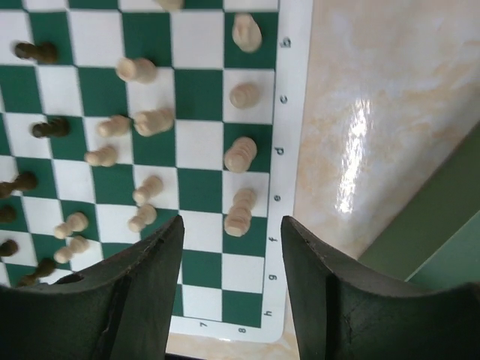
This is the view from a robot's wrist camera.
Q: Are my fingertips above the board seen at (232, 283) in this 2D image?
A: Yes.
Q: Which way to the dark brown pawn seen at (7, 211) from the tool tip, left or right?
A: Left, judging by the image.
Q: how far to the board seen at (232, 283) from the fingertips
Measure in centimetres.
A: That's about 13.3 cm.
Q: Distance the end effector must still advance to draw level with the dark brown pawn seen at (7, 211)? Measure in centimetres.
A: 6.9 cm along the approach axis.
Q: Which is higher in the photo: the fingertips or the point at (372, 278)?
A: In the photo, the fingertips appear higher than the point at (372, 278).
